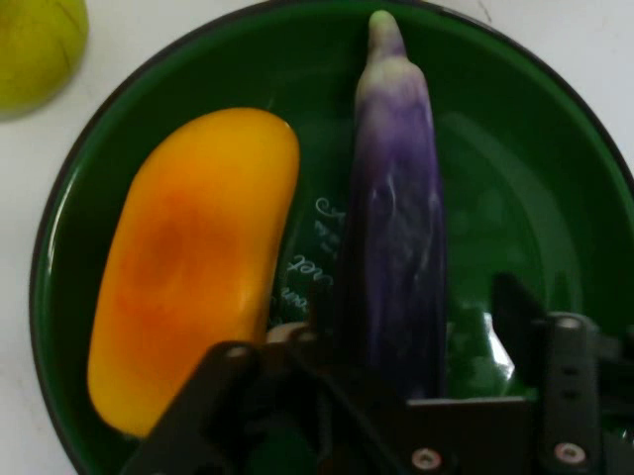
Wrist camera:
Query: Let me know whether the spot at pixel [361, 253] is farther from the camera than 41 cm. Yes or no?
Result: No
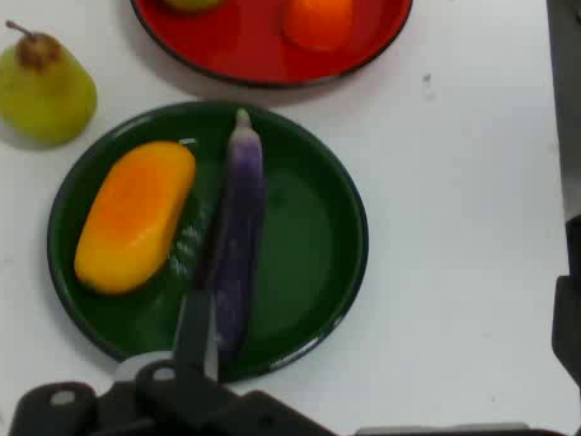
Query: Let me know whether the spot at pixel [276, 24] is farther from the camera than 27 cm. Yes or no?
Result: Yes
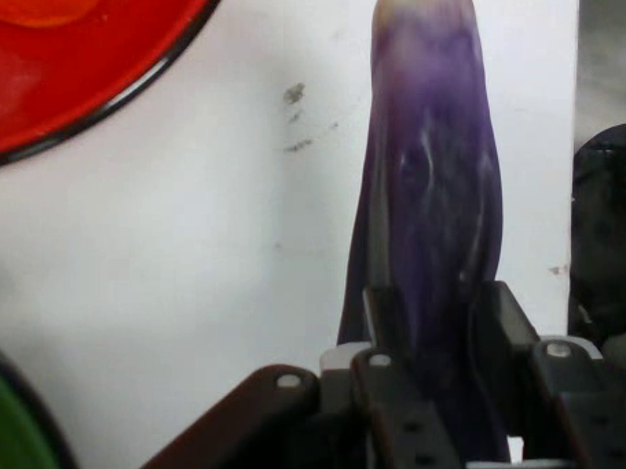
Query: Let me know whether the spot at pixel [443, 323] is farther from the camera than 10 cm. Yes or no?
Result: Yes
